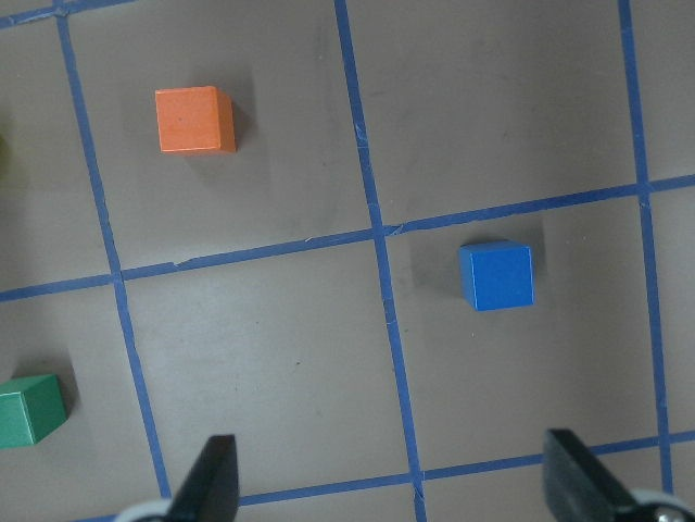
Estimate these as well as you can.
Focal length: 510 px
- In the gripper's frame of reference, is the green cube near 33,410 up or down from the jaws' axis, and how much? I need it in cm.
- Down: 10.5 cm
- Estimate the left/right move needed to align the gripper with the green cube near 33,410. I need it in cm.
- Left: 29.2 cm
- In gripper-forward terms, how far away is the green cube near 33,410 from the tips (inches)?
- 10.7 in
